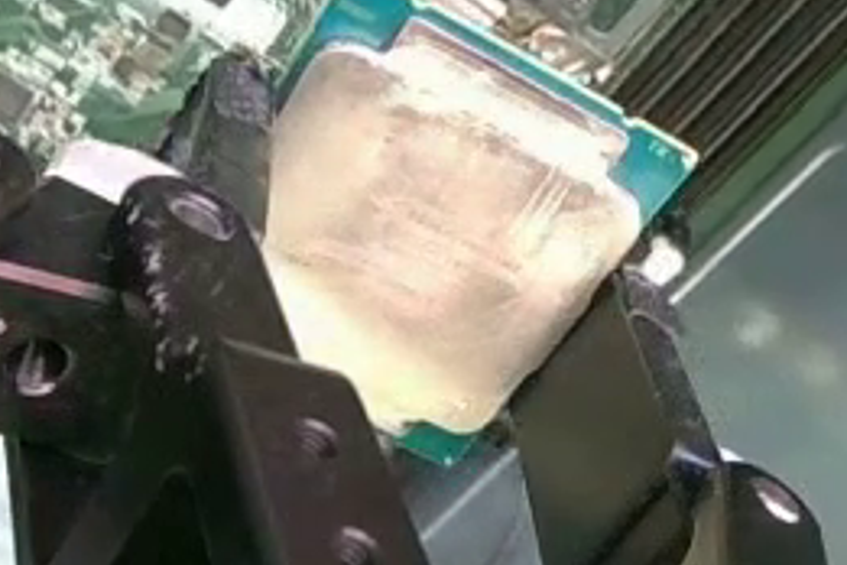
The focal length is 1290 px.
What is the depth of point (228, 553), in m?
0.08
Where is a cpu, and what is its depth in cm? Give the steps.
Pixel: (446, 222)
Edge pixels: (272, 139), (578, 312)
Apparent size = √((578 − 272)² + (312 − 139)²) = 352 px
Physical size ≈ 4.1 cm
Depth = focal length × physical size / apparent size = 1290 × 4.1 / 352 = 15.0 cm
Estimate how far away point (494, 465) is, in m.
0.36
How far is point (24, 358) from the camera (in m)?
0.11
